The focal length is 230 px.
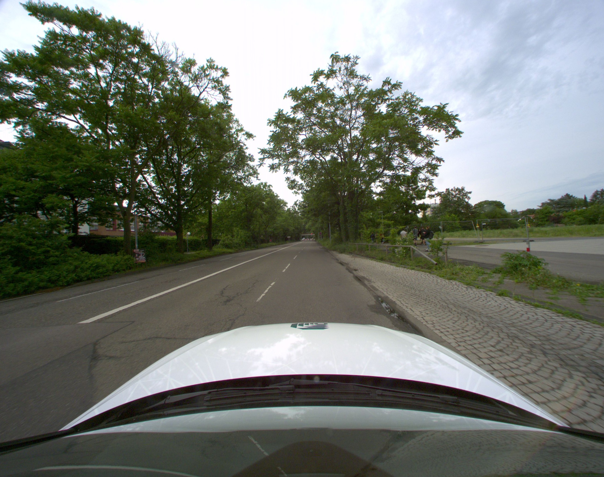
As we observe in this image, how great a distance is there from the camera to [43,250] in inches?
371

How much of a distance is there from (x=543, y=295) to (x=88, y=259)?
56.0 feet

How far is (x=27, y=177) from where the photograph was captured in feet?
46.9

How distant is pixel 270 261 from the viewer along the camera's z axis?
47.7ft

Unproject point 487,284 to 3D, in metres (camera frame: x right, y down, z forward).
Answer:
(4.45, 1.15, 5.55)

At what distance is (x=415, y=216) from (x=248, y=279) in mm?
28514

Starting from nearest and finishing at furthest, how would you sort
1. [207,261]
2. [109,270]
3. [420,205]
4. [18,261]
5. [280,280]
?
[280,280] → [18,261] → [109,270] → [207,261] → [420,205]

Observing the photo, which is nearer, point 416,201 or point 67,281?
point 67,281

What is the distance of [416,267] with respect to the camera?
342 inches

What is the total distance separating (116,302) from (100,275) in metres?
7.41

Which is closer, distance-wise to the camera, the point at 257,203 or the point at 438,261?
the point at 438,261

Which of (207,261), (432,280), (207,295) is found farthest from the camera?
(207,261)

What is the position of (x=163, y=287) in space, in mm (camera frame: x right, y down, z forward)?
(-4804, 1662, 7592)

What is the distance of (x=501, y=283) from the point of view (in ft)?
18.2

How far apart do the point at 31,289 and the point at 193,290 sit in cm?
724

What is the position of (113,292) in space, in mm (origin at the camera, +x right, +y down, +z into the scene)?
(-6269, 1780, 7365)

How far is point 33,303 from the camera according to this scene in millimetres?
6733

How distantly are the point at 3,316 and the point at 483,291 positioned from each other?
450 inches

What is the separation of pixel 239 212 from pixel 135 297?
38.6 metres

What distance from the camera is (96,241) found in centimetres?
2190

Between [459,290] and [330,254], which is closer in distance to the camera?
[459,290]

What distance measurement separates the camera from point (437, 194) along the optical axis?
21.6 m

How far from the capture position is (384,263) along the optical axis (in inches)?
441
